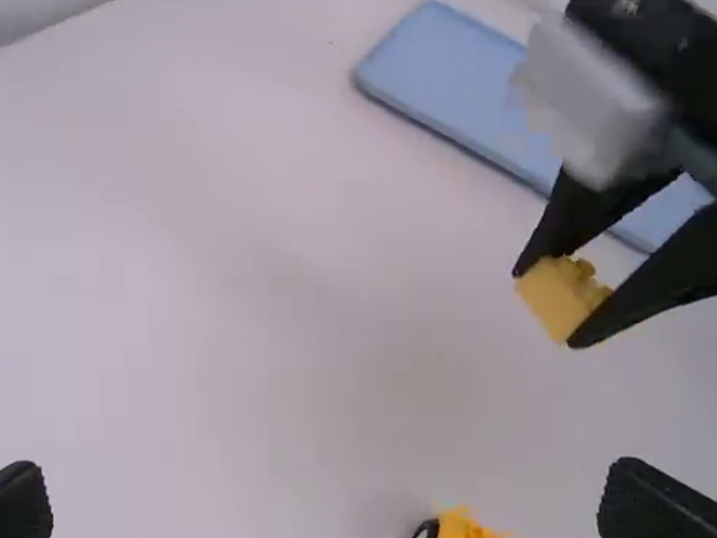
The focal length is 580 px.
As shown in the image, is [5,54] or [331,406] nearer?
[331,406]

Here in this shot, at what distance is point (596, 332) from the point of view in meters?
0.224

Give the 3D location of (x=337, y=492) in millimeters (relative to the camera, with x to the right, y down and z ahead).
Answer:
(-11, 110, 281)

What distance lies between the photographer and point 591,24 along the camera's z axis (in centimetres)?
14.4

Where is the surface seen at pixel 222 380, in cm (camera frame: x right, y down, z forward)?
(-7.1, 5.8, 29.8)

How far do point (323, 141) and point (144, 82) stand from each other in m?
0.144

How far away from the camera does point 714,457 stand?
38.9cm

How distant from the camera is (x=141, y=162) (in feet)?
1.243

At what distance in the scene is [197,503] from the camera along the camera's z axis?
255mm

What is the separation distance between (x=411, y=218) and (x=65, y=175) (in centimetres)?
23.9

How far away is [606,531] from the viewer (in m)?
0.097

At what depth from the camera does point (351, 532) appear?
0.891 feet

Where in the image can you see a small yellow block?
[557, 297]

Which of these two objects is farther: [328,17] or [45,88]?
[328,17]

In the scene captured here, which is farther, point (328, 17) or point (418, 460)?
point (328, 17)

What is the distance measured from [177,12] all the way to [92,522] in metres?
0.443

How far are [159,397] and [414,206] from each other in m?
0.247

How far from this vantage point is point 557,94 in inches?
5.67
